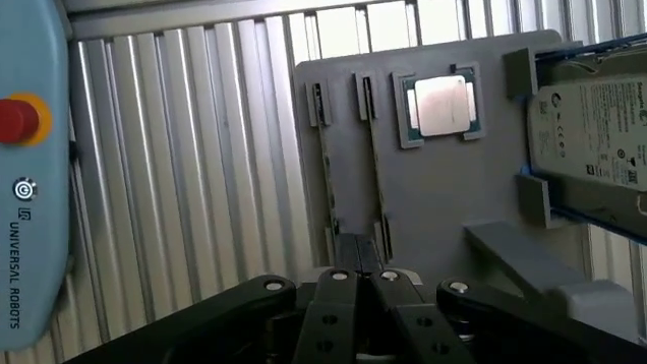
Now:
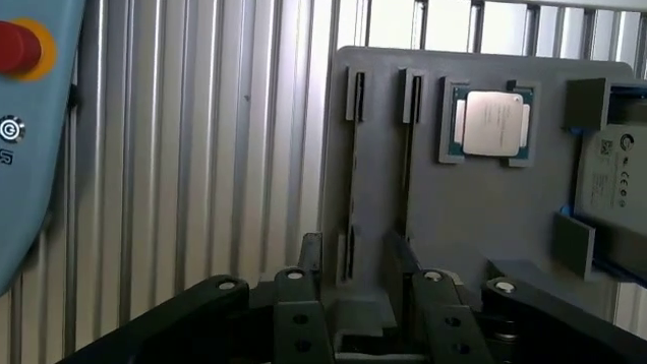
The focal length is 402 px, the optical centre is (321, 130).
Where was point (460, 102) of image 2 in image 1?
[409, 92]
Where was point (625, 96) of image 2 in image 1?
[551, 59]
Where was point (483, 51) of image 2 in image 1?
[424, 42]
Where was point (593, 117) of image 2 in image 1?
[526, 83]
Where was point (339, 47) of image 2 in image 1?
[296, 64]
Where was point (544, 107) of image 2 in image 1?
[486, 82]
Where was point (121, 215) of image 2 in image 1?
[134, 247]
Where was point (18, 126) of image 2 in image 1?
[31, 186]
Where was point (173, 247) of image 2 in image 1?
[185, 267]
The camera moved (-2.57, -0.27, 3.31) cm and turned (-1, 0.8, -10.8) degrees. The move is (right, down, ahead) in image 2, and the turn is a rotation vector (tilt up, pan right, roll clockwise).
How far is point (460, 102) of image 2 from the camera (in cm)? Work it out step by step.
Same point in image 1: (409, 92)
Lens distortion: small
Corrected for the turn = (409, 92) rotated by (1, -0.8, 10.8) degrees = (409, 102)
Disparity in x = 409 - 460 = -51 px
Pixels from centre = 409 - 321 = 88 px
Depth = (focal length * move right - pixels from centre * move ahead) / disparity = (402 * (-2.57) - 88 * 3.31) / (-51) = (-1033.14 - 291.28) / (-51) = -1324.42 / (-51) = 26.0 cm
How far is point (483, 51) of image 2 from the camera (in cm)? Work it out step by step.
Same point in image 1: (424, 42)
Lens distortion: small
Corrected for the turn = (424, 42) rotated by (1, -0.8, 10.8) degrees = (434, 55)
Disparity in x = 434 - 483 = -49 px
Pixels from centre = 434 - 321 = 113 px
Depth = (focal length * move right - pixels from centre * move ahead) / disparity = (402 * (-2.57) - 113 * 3.31) / (-49) = (-1033.14 - 374.03) / (-49) = -1407.17 / (-49) = 28.7 cm
